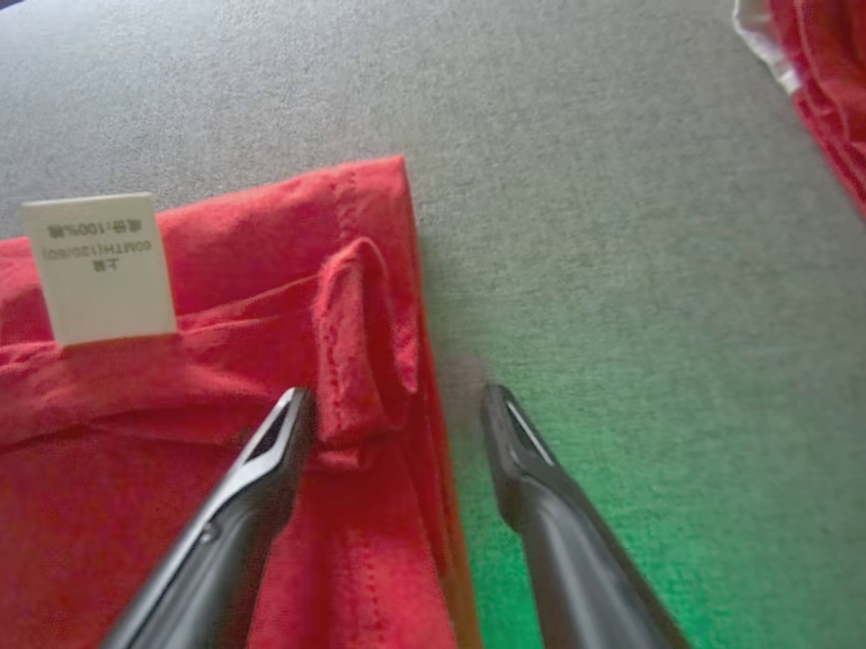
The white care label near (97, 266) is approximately 3 centimetres in width.
